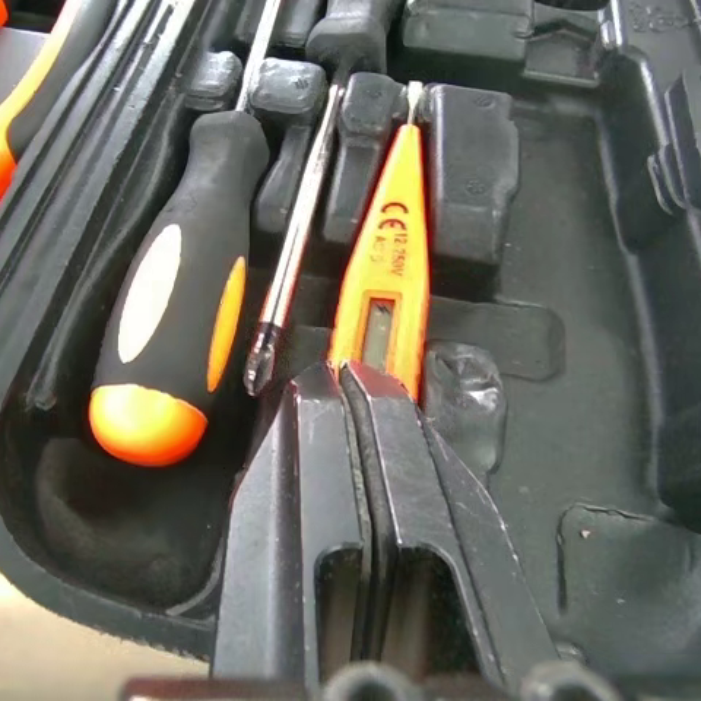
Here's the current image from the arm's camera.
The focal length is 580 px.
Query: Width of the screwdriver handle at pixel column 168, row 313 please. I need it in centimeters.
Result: 2.3 cm
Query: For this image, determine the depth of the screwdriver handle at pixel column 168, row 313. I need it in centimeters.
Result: 10.8 cm
